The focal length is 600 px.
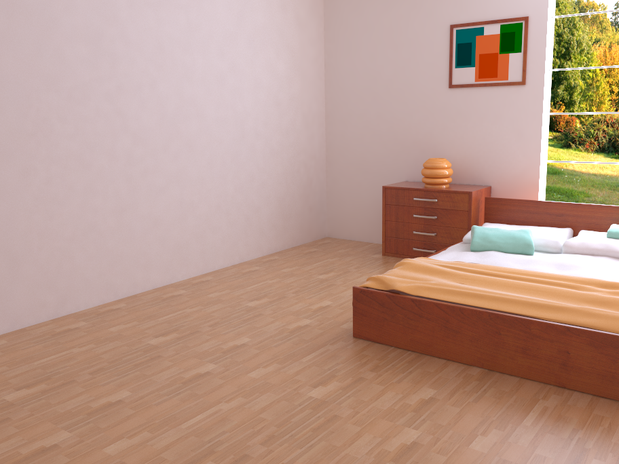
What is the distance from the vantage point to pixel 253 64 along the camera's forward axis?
505 centimetres

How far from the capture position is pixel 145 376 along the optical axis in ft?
9.69

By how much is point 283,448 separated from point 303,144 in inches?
149

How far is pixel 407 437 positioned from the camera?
7.71ft

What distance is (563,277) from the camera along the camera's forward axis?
328cm

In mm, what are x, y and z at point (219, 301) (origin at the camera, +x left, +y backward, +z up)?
(614, -4111, -475)

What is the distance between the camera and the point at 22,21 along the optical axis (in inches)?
136

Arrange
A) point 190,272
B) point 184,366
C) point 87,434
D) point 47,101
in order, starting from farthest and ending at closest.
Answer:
point 190,272, point 47,101, point 184,366, point 87,434

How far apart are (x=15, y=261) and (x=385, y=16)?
3.68 meters

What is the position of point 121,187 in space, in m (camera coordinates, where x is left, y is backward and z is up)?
(1.29, -4.13, 0.31)

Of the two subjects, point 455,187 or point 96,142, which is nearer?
point 96,142

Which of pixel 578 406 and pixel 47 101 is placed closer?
pixel 578 406

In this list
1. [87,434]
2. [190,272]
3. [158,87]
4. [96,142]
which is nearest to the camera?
[87,434]

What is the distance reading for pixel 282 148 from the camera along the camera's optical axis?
547 centimetres

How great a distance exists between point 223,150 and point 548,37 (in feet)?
8.79

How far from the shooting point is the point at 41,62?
3.58 m

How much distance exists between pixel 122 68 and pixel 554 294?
9.96ft

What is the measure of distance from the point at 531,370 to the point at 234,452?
1439 mm

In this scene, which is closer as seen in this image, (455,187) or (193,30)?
(193,30)

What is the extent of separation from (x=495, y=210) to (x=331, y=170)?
70.7 inches

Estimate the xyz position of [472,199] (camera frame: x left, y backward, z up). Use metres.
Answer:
(-1.28, -4.75, 0.26)

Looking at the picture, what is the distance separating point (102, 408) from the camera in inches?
104

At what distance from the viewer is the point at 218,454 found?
2263 mm
